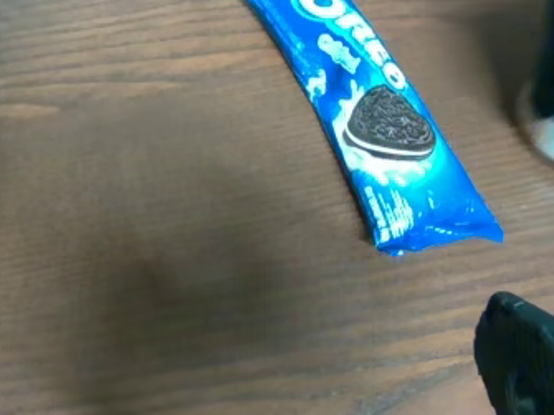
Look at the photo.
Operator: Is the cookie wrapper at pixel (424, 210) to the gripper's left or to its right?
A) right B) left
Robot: A
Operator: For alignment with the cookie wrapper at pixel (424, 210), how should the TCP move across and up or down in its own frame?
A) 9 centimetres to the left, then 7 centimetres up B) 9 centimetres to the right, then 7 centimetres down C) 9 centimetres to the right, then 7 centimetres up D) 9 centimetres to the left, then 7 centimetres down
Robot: B
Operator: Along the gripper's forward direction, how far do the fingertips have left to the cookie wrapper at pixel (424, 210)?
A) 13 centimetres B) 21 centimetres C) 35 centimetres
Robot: A
